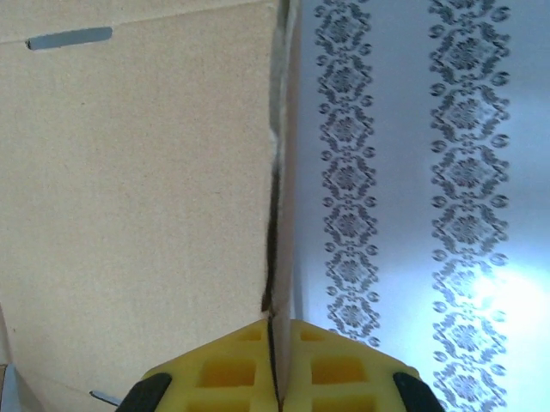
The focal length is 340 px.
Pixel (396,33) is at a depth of 37.0 centimeters.
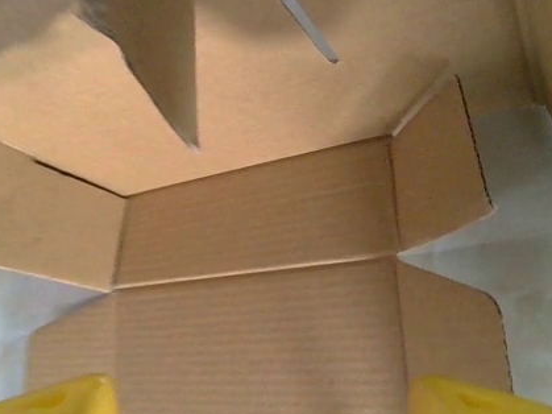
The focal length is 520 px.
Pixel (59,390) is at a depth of 8.2 centimeters.
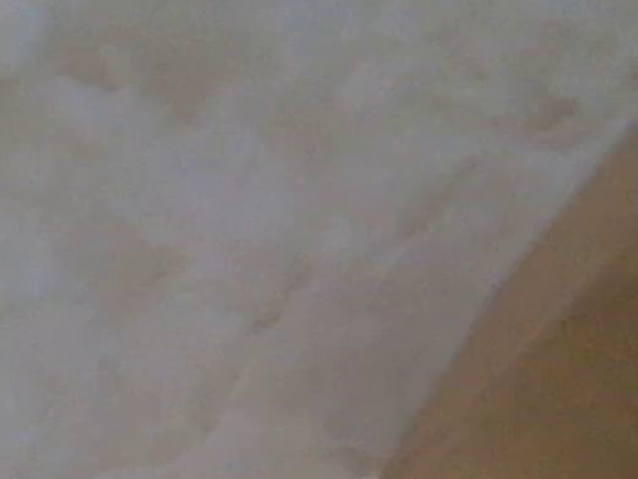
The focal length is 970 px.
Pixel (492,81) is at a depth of 22.2 centimeters.
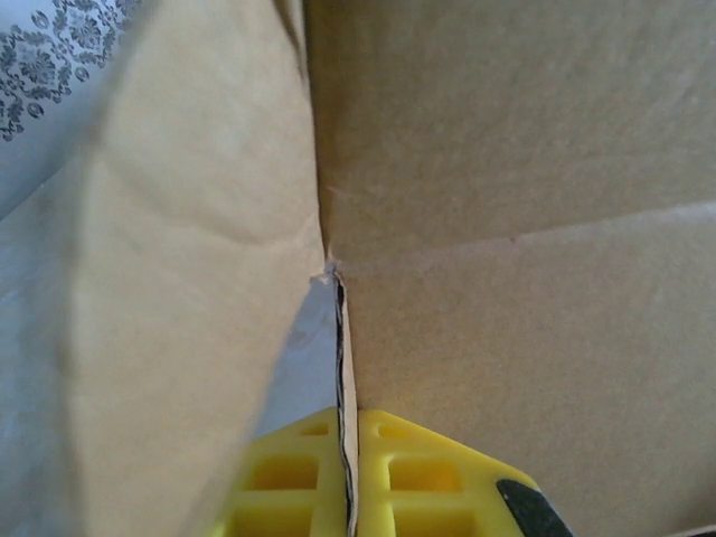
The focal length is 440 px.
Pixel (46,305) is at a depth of 34.9 centimeters.
